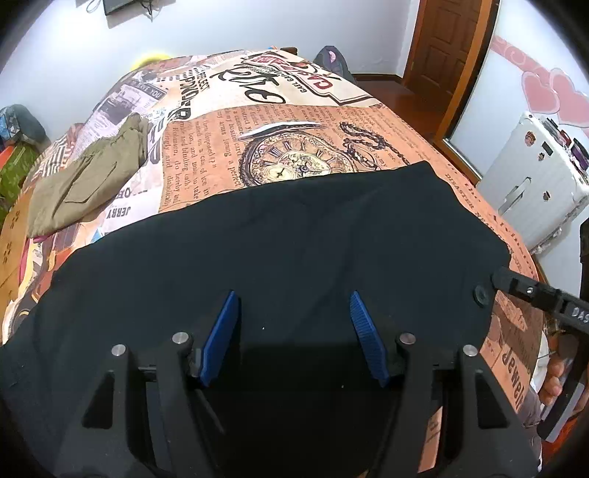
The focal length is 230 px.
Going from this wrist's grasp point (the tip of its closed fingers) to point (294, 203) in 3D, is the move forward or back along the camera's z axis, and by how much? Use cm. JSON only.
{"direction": "forward", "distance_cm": 3.6}

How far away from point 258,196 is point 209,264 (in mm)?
63

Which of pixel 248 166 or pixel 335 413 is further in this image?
pixel 248 166

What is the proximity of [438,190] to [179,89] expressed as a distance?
0.555 meters

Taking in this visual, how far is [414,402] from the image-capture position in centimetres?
4.3

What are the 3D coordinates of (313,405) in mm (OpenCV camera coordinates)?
(9, 87, 93)

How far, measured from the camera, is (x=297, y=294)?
0.127m

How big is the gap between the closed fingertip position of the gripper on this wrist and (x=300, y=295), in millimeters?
5

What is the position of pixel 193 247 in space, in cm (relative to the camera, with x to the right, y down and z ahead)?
(-6.6, 0.7, 13.5)

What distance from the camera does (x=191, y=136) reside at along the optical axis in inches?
9.70

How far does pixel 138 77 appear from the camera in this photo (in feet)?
1.322

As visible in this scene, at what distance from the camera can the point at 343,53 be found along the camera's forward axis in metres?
1.346

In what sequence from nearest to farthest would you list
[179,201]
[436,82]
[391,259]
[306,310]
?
1. [306,310]
2. [391,259]
3. [179,201]
4. [436,82]

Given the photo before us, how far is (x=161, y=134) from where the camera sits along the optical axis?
247 mm

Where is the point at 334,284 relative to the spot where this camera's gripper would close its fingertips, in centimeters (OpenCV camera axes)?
(2.4, -0.6, 0.2)

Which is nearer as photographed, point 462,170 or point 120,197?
point 120,197

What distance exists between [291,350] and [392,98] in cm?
197.1

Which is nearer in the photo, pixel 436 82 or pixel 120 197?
pixel 120 197

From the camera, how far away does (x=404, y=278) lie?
5.54 inches

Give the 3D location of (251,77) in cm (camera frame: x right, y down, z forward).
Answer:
(-8.0, -29.5, 33.4)

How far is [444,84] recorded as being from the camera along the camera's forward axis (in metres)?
1.229

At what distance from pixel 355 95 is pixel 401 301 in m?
0.384

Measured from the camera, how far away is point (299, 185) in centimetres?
17.8

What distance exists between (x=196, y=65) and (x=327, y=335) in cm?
69.7

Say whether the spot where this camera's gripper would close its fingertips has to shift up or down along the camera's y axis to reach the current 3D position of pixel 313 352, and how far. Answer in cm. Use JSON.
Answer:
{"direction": "down", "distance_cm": 2.6}

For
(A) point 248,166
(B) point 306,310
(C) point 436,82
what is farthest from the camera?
(C) point 436,82

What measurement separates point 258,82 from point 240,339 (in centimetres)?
37.9
